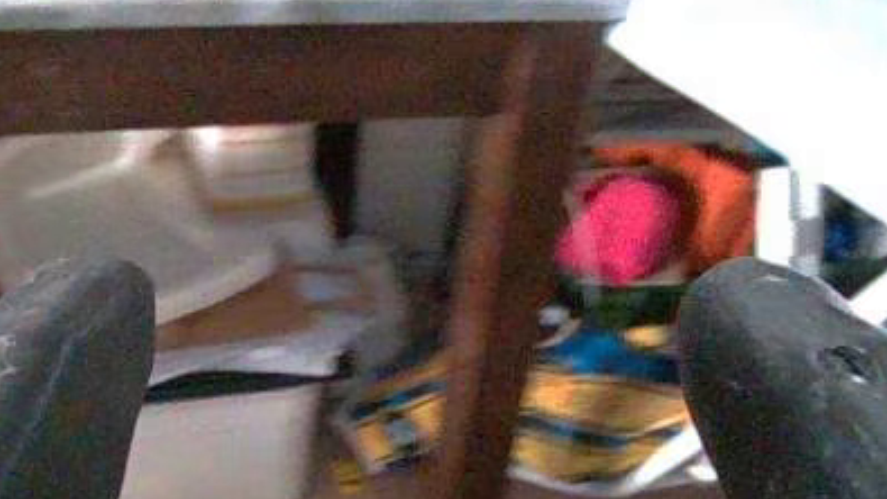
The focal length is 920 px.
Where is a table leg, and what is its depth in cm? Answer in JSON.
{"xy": [524, 149], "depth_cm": 68.2}
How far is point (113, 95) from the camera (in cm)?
58.3
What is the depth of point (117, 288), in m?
0.092
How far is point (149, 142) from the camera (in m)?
1.233
